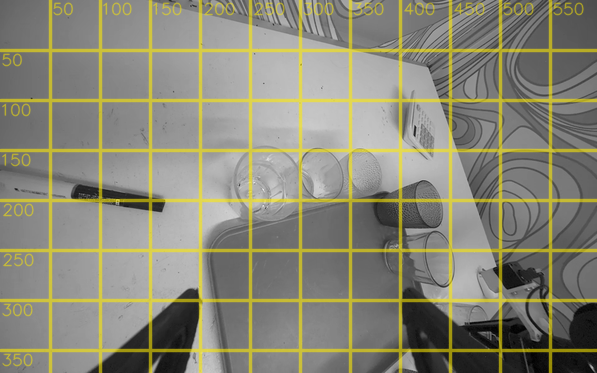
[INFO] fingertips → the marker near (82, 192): 263 millimeters
